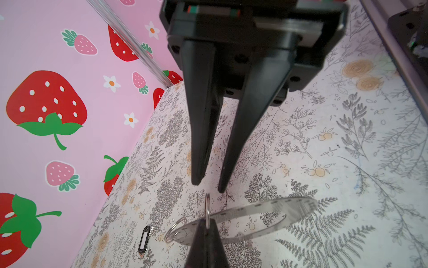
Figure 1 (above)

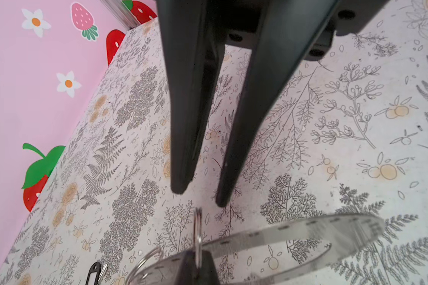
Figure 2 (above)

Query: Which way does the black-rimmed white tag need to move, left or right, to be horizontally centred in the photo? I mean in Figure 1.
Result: right
